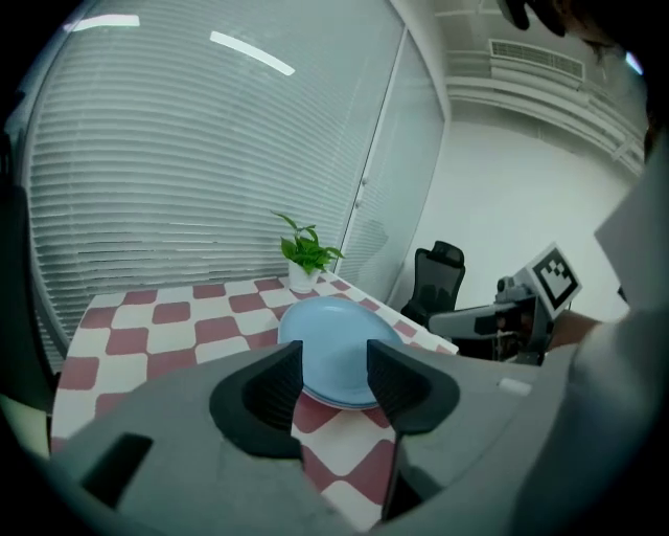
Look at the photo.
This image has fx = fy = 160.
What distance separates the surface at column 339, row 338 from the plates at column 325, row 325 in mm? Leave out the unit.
42
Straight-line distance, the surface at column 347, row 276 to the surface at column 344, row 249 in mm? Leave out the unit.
207
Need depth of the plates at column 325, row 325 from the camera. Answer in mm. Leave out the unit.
337
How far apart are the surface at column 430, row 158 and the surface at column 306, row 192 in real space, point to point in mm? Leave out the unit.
1386
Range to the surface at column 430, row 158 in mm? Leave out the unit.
1167
